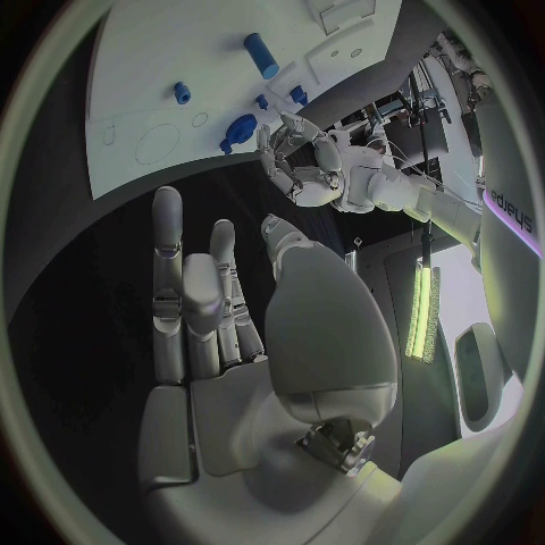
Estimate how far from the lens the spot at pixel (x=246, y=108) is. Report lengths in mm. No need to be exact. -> Close to 193 mm.
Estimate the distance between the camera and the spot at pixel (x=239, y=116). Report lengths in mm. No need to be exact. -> I'd estimate 201 mm.
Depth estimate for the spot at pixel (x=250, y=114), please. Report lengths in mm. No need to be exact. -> Maybe 212 mm.
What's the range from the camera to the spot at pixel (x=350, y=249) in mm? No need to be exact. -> It's roughly 3124 mm from the lens.
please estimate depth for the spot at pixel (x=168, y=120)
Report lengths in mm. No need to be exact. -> About 122 mm from the camera.
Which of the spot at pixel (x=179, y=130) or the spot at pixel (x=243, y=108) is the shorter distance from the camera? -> The spot at pixel (x=179, y=130) is closest.
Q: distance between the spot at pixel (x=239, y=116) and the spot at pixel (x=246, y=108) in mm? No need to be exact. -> 17 mm
